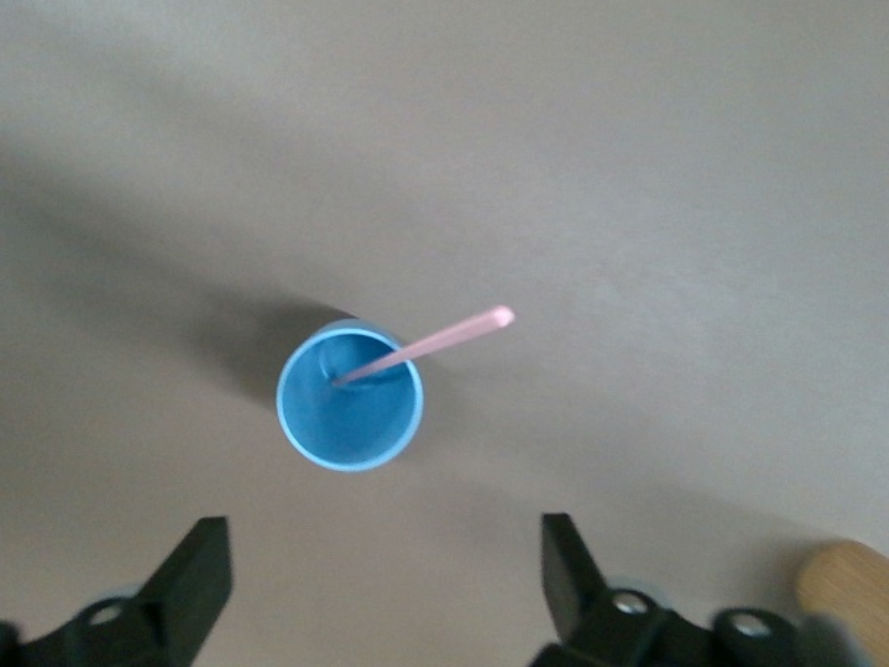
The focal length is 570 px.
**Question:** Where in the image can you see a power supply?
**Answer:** power supply not visible

**Question:** gripper has to go left to reach the blue cup near 348,395?
**Answer:** yep

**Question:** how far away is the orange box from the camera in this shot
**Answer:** no orange box in view

